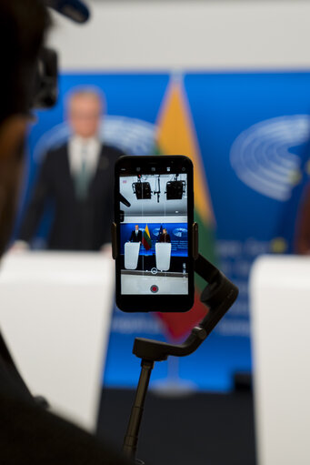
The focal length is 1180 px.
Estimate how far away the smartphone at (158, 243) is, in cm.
105.3
